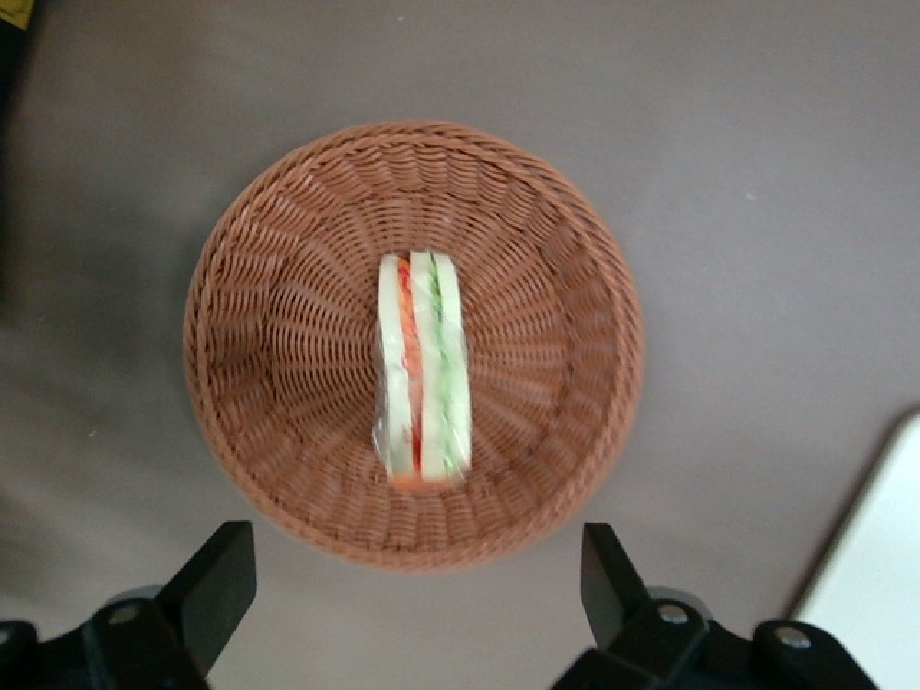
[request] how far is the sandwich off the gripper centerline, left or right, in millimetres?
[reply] left by 12
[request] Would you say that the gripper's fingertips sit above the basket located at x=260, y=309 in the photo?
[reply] no
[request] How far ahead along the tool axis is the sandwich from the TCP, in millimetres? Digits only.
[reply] 176
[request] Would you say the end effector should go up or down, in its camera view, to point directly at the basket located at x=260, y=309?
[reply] up
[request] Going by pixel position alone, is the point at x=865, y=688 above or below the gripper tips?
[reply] below
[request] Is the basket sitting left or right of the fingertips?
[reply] left
